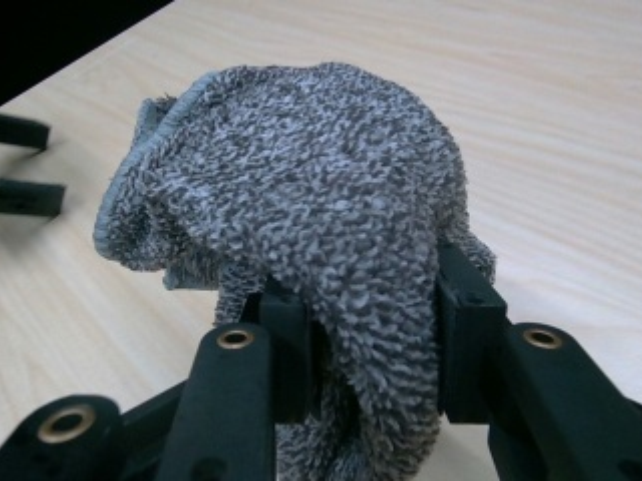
the cloth at pixel column 303, row 191 distance from viewpoint (inches) = 3.3
pixel column 620, row 293 camera distance (inches) = 7.8
pixel column 147, row 235 minus pixel column 414, row 273 depth (inches) = 1.4
pixel column 622, row 259 distance from viewpoint (inches) = 8.2
nearer to lens (pixel column 388, row 173 / pixel column 59, row 195) = pixel column 388, row 173
pixel column 233, row 137 depth (inches) = 3.8
line length pixel column 388, row 173 to the cloth at pixel column 303, row 191 (inches) = 0.7
